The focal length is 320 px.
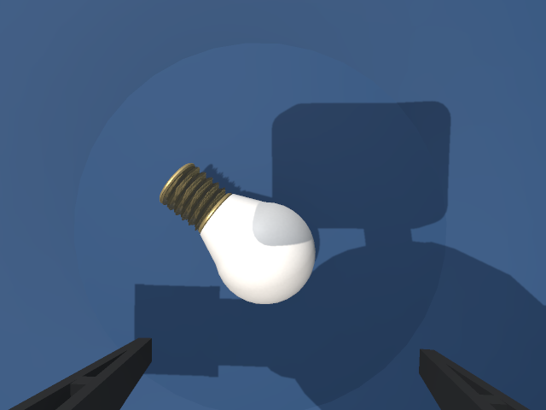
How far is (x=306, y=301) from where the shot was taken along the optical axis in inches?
4.73

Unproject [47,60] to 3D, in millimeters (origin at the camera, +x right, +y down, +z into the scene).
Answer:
(-79, -51, 111)

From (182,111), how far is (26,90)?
0.176 ft

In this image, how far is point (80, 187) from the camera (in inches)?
4.75

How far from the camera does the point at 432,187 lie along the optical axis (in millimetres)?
117

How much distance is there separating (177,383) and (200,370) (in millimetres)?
10

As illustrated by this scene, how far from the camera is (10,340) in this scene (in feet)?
0.38

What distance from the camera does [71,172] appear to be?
119 mm

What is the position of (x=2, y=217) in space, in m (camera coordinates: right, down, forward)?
(-0.098, 0.004, 0.115)

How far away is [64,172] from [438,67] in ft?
0.46

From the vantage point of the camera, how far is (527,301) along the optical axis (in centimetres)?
11.0

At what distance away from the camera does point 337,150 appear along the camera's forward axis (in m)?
0.12

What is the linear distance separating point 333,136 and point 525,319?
0.302ft

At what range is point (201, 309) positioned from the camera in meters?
0.12
